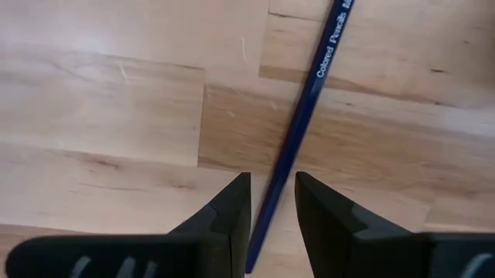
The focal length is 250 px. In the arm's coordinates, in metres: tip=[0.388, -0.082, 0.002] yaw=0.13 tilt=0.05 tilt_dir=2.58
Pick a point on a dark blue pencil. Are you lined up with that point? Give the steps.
Dark blue pencil: pixel (289, 146)
Where the gripper would land: (275, 172)
Gap right in the image ≈ 0.006 m
Gap up in the image ≈ 0.012 m
Image right, in the arm's axes = (cos(yaw), sin(yaw)) = (cos(0.13), sin(0.13)) = (0.992, 0.130)
Image up, in the arm's axes = (-sin(yaw), cos(yaw)) = (-0.130, 0.992)
Move = gap right · image right + gap up · image up = 0.006 · (0.992, 0.130) + 0.012 · (-0.130, 0.992) = (0.004, 0.013) m
Target = tip + move = (0.388, -0.082) + (0.004, 0.013) = (0.392, -0.069) m
Length of the move = √(0.004² + 0.013²) = 0.014 m
Lined up (within 0.02 m)? 0.014 < 0.02, so yes
